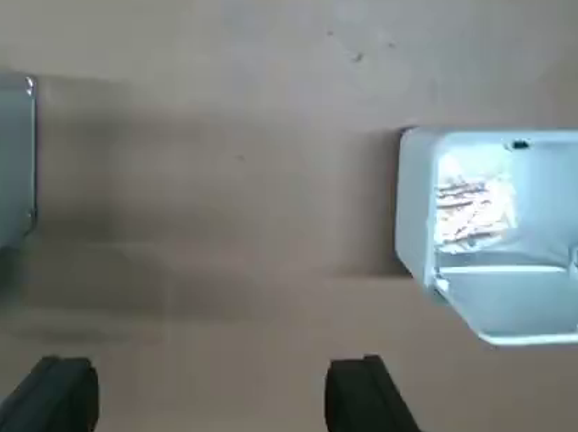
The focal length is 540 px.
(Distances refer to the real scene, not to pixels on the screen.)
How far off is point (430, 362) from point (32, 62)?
0.53 metres

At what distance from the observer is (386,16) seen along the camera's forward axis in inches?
20.69

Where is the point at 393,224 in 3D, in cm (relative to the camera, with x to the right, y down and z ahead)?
(10.8, 0.8, 57.7)

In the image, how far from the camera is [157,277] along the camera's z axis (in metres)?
0.57

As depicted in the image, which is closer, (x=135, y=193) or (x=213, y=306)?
(x=135, y=193)

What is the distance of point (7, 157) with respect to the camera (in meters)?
0.46

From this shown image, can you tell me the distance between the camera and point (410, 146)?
0.51m

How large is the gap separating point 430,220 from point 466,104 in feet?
0.53

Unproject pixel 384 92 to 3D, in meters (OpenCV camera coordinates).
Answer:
(0.094, -0.123, 0.543)

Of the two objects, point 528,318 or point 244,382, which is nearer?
point 528,318

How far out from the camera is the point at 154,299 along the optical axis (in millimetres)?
576

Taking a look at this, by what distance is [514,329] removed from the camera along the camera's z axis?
383 mm

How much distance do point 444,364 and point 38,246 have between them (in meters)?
0.46

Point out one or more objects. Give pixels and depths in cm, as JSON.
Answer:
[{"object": "swabs", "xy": [470, 210], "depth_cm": 57.2}, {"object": "kit", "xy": [7, 181], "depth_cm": 46.5}, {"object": "bin", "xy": [419, 221], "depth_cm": 48.5}]

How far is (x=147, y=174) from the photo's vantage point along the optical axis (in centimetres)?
54.3

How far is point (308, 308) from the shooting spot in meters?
0.59

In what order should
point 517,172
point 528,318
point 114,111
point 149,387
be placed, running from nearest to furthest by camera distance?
point 528,318
point 114,111
point 517,172
point 149,387

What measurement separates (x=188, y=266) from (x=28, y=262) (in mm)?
170
